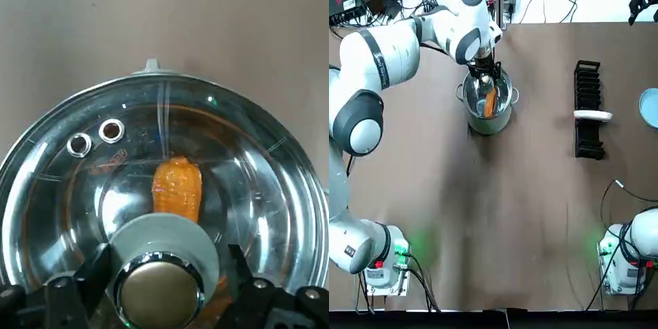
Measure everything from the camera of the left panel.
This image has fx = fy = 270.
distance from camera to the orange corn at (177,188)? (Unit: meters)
0.242 m.

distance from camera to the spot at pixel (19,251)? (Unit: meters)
0.200 m.

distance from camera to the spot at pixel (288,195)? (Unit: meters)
0.198 m.

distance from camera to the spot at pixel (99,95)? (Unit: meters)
0.191 m.

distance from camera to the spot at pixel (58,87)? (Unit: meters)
0.312 m.

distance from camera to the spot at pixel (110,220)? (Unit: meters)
0.258 m.

